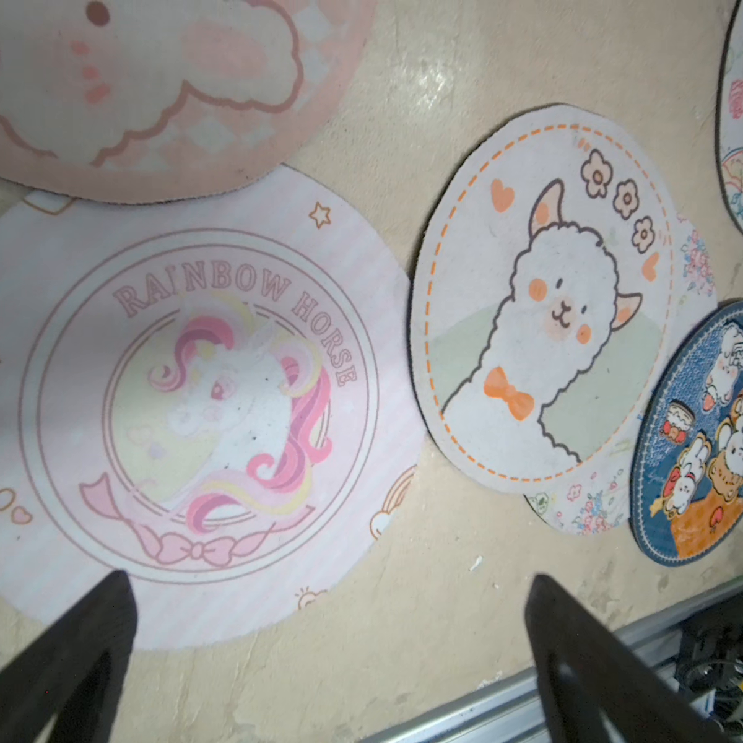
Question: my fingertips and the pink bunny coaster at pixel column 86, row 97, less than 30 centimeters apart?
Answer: yes

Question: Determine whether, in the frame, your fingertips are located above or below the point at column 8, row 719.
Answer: above

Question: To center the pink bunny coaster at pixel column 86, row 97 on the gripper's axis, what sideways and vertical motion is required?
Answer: 7.6 centimeters to the left, 9.8 centimeters up

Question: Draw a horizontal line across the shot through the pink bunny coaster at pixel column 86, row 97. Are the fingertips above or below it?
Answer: below

